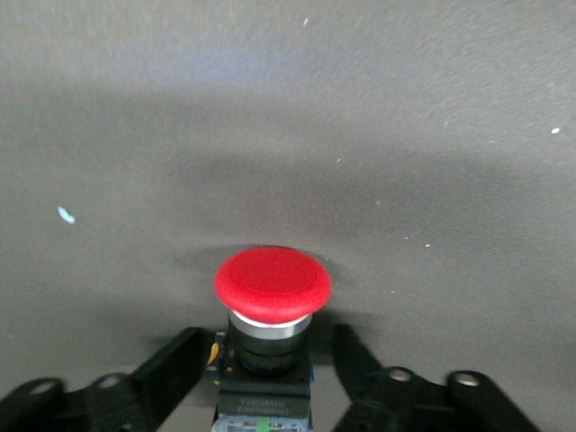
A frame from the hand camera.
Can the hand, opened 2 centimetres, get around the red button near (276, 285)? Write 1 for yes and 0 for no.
0
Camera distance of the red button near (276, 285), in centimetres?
Roughly 10.9 centimetres.
